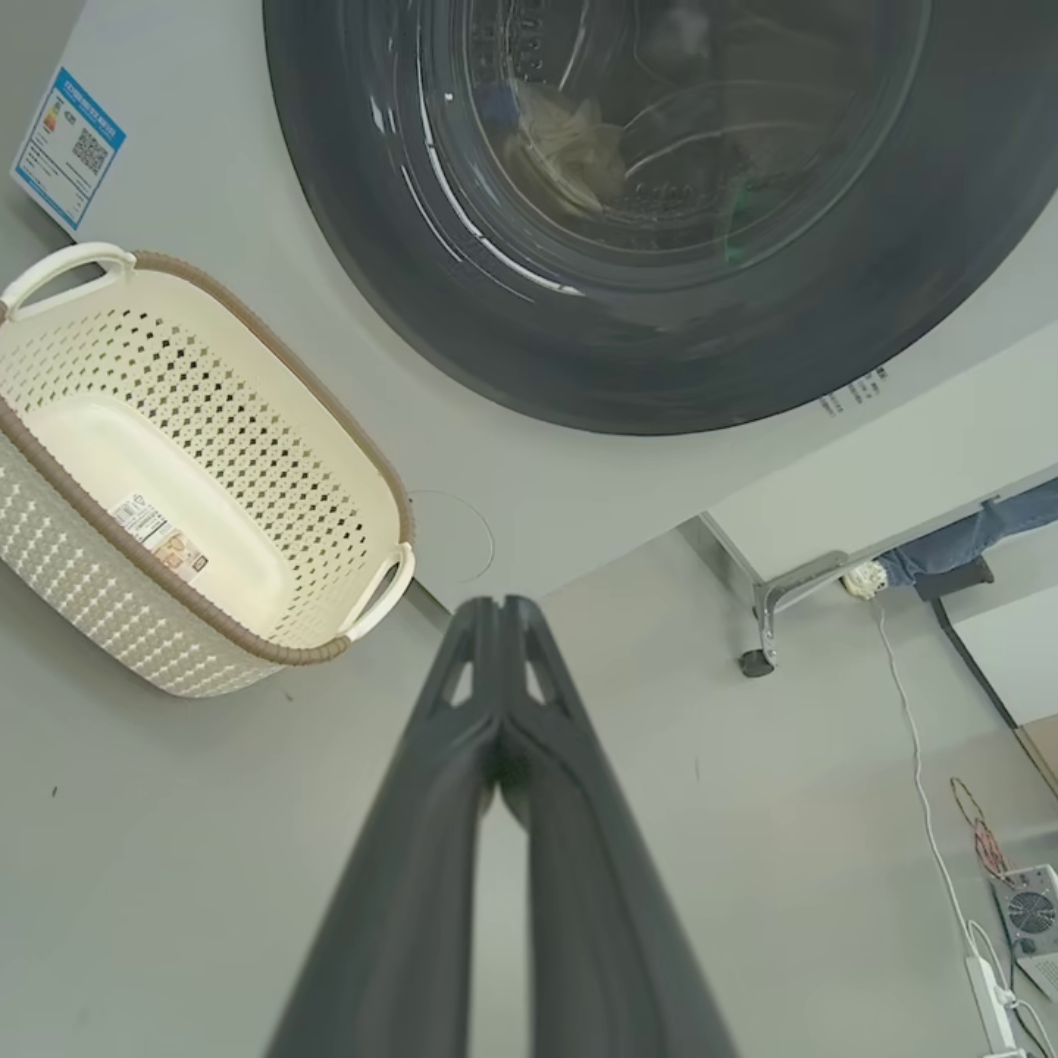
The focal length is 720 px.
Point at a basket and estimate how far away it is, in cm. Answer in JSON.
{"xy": [178, 487], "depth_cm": 60.5}
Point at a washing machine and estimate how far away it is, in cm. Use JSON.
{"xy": [609, 225], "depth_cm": 52.7}
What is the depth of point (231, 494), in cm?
63.0
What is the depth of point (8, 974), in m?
0.379
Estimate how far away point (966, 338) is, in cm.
47.7
